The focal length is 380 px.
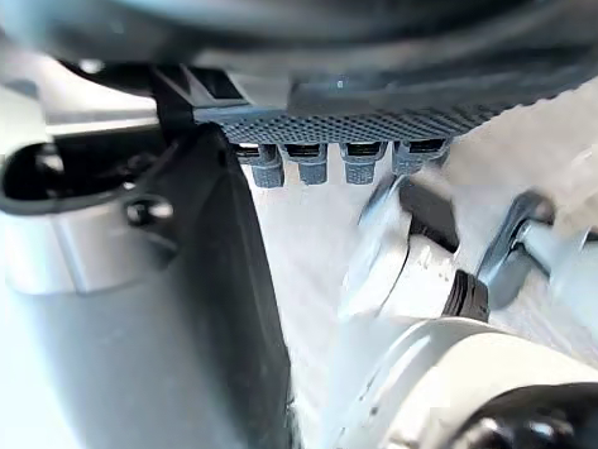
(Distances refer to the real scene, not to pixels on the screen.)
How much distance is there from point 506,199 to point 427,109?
624 millimetres

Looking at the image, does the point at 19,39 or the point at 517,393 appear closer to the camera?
the point at 19,39

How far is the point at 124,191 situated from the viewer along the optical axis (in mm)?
49

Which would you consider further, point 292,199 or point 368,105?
point 292,199

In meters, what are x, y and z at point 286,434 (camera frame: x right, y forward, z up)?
(-0.003, 0.073, -0.041)

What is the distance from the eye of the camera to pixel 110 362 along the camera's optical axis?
52mm

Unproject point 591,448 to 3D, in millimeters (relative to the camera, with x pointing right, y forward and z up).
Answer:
(50, 58, -38)

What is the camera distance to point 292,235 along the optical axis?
61.6 centimetres

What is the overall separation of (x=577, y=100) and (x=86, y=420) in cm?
72.4

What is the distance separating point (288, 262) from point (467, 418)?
544 millimetres

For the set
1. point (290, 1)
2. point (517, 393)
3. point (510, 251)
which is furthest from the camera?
point (510, 251)

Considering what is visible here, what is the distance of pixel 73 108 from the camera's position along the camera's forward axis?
0.06m

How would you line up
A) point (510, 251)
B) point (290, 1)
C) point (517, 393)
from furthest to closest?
point (510, 251), point (517, 393), point (290, 1)

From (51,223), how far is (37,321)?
0.046 ft

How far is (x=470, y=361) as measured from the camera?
10.0 cm

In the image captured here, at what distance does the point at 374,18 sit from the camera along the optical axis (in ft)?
0.15

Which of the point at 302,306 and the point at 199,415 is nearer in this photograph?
the point at 199,415

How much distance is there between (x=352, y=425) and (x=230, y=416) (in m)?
0.07

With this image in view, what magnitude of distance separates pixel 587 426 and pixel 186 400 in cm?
7.1

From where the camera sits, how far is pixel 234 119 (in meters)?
0.08

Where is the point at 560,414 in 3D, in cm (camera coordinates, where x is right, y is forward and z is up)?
(5.2, 6.9, -3.8)

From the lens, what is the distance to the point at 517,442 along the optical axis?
7.0cm

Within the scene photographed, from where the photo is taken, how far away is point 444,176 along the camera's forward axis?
62.3cm
